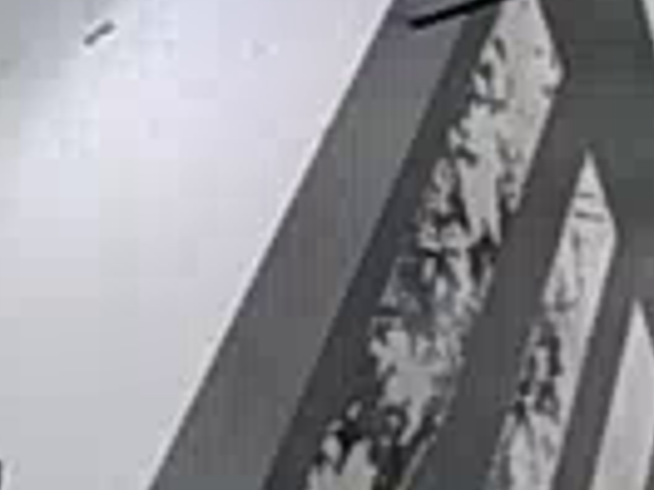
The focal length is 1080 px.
[INFO] greater camera distance (pixel (81, 47), pixel (572, 96)): Pixel (572, 96).
[INFO] pixel (537, 220) camera range: 2.86 m.
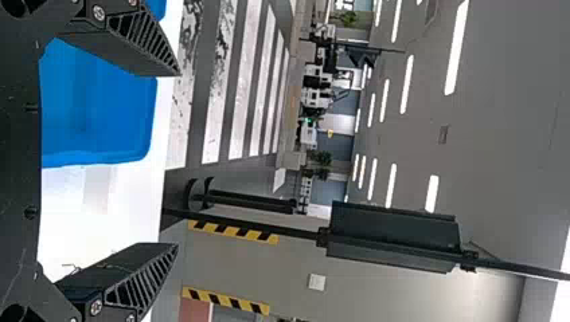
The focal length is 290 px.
[INFO] greater camera distance (pixel (243, 32), pixel (129, 238)): Pixel (243, 32).
[INFO] pixel (420, 299) camera range: 2.25 m.
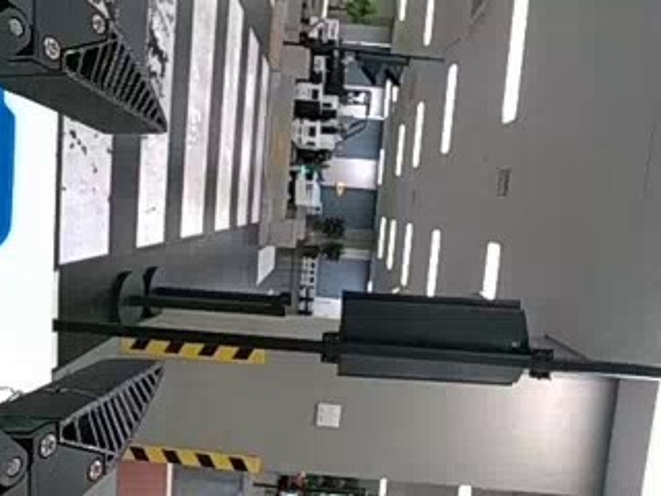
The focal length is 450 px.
[INFO] greater camera distance (pixel (432, 395), pixel (166, 201)): Pixel (166, 201).
[INFO] pixel (263, 67) camera range: 5.76 m.
